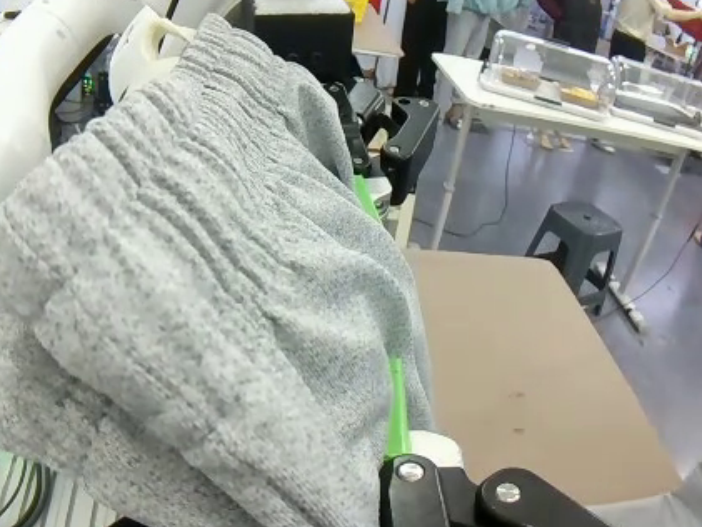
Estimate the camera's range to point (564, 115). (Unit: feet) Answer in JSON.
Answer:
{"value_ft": 5.9}
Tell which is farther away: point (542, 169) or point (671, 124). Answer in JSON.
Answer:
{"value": "point (542, 169)"}
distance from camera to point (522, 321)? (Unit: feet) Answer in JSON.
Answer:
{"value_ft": 2.7}
